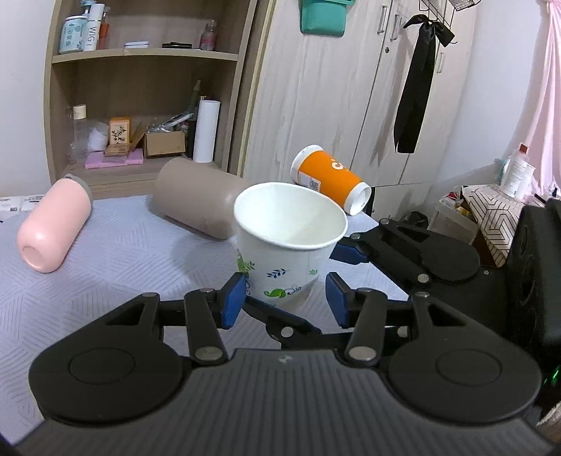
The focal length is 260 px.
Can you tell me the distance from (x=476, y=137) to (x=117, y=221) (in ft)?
4.75

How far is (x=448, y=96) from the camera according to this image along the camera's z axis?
3.126 feet

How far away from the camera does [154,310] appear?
0.08 meters

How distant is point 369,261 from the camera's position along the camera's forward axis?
172 millimetres

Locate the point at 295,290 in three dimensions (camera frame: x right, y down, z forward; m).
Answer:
(0.007, 0.043, 0.146)

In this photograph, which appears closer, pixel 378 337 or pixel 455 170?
pixel 378 337

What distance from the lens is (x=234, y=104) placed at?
60.5 centimetres

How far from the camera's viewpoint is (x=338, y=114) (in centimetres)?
69.4

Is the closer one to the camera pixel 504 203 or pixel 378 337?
pixel 378 337

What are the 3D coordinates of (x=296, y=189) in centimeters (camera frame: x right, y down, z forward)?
(0.8, -1.8, 17.5)

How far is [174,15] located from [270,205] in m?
0.81

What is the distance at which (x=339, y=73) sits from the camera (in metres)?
0.62

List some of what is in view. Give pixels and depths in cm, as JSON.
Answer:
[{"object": "table", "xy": [123, 267], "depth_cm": 22.2}]

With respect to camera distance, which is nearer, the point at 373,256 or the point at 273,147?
the point at 373,256

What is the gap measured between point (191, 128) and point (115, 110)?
0.915 feet

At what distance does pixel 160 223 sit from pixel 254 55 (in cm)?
45.0

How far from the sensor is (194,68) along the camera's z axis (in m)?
0.71

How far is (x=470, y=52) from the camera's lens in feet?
2.91
